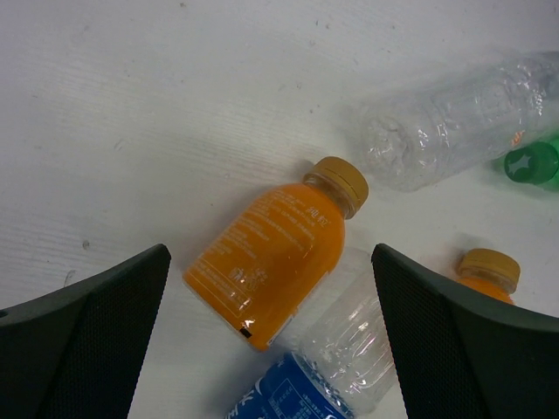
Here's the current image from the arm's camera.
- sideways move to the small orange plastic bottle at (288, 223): Right 1.0 cm.
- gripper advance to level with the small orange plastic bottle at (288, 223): 3.5 cm.
